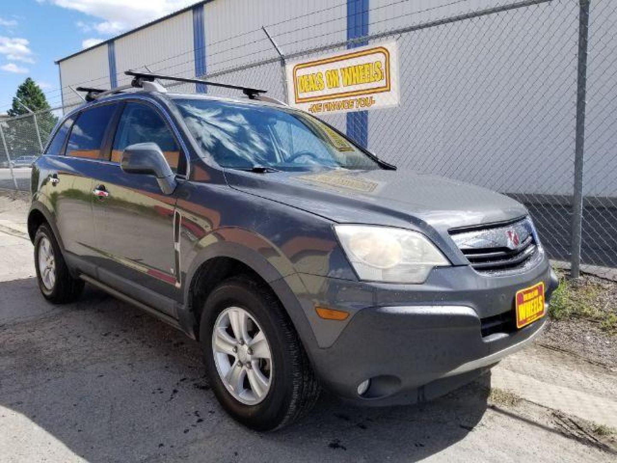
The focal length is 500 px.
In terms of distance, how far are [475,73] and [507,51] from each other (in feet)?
2.39

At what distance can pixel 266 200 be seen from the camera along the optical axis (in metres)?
2.39

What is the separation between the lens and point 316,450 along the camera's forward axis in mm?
2365

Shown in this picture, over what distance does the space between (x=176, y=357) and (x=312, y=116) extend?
6.90 feet

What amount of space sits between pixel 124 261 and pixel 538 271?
98.2 inches

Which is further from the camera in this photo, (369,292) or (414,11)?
(414,11)

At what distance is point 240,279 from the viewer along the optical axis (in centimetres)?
244

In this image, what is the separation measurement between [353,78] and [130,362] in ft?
15.1

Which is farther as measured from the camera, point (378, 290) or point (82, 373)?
point (82, 373)

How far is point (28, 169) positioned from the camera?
50.8ft

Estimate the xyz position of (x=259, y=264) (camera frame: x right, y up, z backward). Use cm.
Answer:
(-23, -15, -229)

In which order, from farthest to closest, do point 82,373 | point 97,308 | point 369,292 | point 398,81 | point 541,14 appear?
point 541,14 > point 398,81 > point 97,308 > point 82,373 > point 369,292

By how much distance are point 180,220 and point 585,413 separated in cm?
244

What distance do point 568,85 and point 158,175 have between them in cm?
907

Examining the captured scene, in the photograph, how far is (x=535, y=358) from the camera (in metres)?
3.40

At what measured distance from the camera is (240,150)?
117 inches

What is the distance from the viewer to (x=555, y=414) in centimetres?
271

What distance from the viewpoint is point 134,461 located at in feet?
7.41

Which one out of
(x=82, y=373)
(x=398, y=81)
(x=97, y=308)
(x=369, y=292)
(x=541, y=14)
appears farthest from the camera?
(x=541, y=14)

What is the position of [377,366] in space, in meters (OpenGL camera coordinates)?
(0.28, -0.55, -2.04)

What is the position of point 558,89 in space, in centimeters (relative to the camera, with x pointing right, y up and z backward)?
(472, 268, -953)

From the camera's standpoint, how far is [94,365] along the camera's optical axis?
326 centimetres

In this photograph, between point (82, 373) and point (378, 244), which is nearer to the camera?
point (378, 244)
